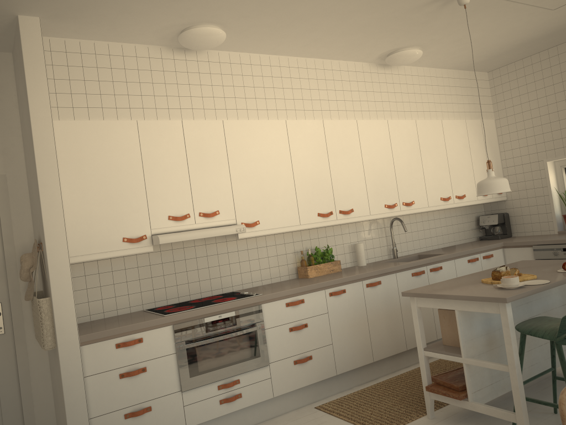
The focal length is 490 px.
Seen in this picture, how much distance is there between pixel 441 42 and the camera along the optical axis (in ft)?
14.9

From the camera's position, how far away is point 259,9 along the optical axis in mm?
3334

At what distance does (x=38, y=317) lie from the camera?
2966mm

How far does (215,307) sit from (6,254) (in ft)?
4.78

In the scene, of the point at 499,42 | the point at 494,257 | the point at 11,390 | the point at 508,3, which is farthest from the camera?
the point at 494,257

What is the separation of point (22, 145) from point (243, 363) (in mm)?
2199

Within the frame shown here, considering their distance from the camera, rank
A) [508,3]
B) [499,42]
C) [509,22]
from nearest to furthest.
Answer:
[508,3] → [509,22] → [499,42]

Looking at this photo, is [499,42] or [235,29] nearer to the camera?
[235,29]

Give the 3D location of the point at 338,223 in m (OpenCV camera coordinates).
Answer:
(0.50, 0.13, 4.42)

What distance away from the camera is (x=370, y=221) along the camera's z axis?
5.06 meters

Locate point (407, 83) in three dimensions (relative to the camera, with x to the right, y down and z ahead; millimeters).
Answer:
(1287, -1296, 5084)

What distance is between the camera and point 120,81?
3528mm

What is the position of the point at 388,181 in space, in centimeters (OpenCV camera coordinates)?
(103, -27, 479)

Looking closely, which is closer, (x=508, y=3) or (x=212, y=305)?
(x=212, y=305)

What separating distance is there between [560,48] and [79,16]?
4653 mm

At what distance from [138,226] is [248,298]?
95 centimetres

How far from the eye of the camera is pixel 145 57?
364cm

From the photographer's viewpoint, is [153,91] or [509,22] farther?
[509,22]

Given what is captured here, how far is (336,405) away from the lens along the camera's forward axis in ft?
12.3

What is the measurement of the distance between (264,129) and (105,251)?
162 cm

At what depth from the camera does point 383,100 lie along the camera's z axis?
192 inches

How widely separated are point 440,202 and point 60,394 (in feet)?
12.8

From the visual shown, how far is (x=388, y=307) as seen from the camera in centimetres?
433
